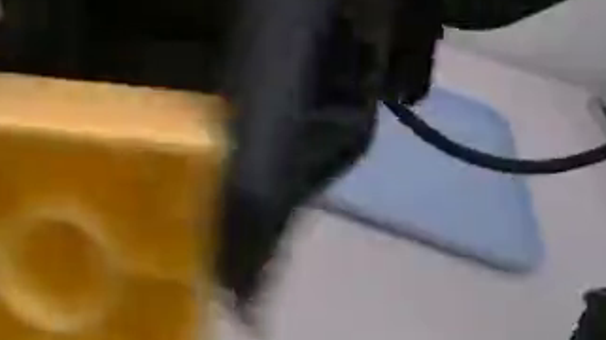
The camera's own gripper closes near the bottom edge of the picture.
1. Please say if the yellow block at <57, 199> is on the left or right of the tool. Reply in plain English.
I'm going with left.
